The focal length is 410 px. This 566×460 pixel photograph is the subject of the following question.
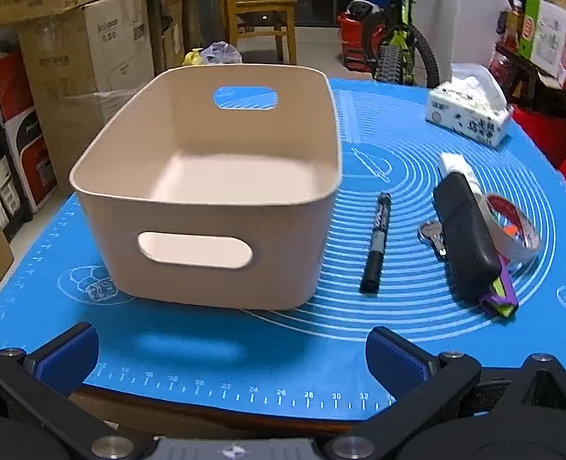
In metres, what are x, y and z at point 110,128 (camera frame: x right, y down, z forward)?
(-0.155, -0.093, 0.340)

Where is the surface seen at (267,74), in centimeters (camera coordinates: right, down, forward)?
(-1.6, -19.1, 47.8)

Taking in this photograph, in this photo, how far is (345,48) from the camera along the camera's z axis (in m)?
2.248

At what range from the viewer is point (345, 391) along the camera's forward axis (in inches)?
10.75

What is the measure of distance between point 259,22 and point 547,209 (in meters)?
2.486

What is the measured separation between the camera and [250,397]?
10.54 inches

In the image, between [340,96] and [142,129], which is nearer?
[142,129]

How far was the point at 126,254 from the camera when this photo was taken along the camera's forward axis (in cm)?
28.6

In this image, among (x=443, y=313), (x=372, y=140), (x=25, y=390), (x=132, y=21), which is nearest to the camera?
(x=25, y=390)

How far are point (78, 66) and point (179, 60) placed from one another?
841mm

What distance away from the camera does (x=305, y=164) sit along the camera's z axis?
508mm

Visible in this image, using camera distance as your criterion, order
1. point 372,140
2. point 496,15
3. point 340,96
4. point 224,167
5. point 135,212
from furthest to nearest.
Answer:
point 496,15
point 340,96
point 372,140
point 224,167
point 135,212

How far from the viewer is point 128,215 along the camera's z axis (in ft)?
0.844

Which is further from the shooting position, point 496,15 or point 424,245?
point 496,15

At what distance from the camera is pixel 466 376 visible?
82 millimetres

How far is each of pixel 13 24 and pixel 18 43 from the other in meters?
0.122

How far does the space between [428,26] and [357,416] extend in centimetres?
185.9

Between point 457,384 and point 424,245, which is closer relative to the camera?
point 457,384

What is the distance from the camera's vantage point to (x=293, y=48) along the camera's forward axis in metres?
2.088

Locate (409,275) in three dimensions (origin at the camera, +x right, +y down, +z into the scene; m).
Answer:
(0.118, 0.041, 0.366)

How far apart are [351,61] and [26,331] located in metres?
2.314

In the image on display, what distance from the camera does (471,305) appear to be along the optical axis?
0.336m

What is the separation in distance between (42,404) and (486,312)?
1.157 feet
